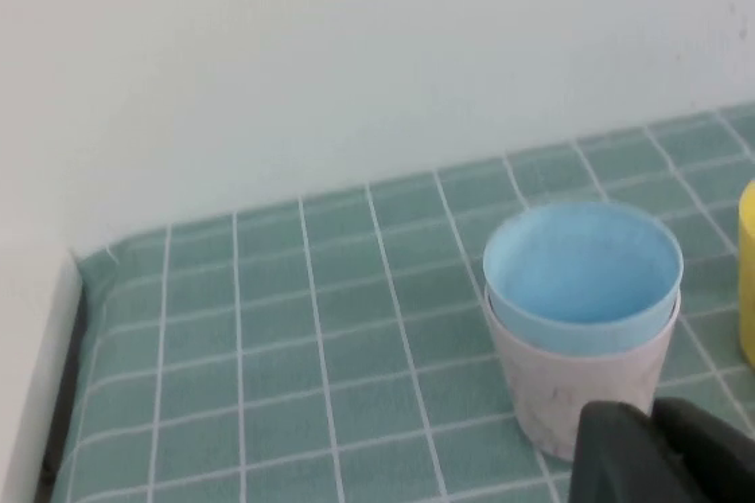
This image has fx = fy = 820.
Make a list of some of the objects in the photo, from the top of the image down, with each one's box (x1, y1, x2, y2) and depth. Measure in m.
light blue cup: [483, 202, 684, 356], 0.386 m
pale pink cup: [483, 289, 681, 460], 0.356 m

